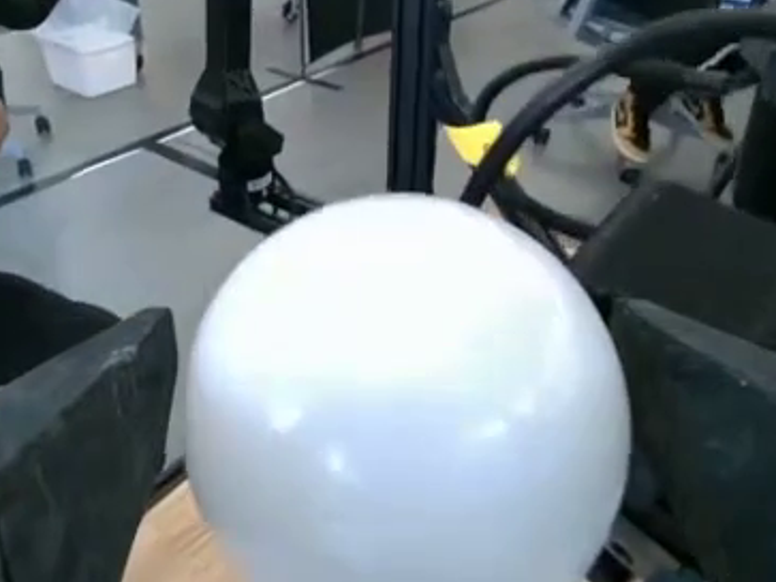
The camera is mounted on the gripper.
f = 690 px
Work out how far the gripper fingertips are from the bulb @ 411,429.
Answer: 1.1 in.
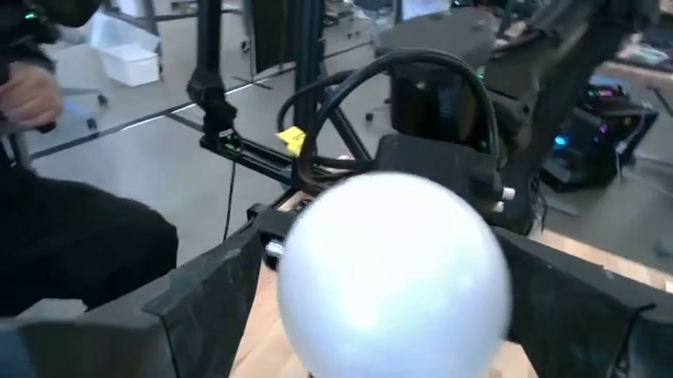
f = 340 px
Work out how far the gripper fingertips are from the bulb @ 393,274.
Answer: 0.9 in.
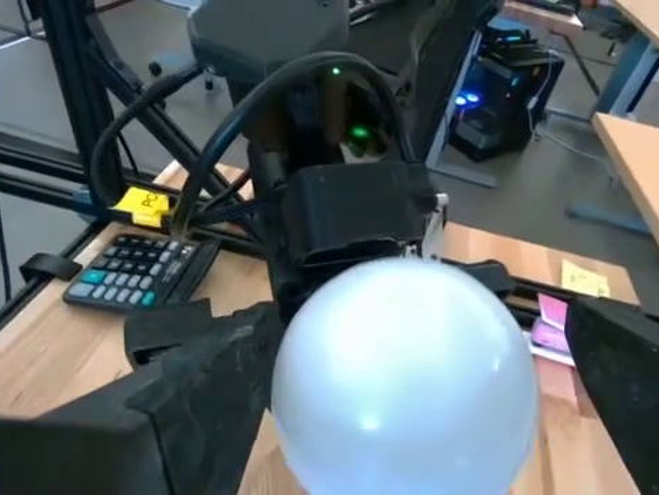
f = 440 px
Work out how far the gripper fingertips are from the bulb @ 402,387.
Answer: 0.8 in.
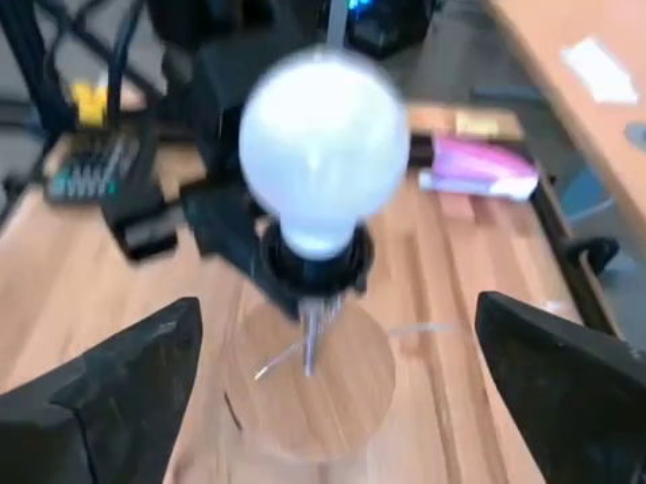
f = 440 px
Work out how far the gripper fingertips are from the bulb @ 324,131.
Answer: 2.4 in.
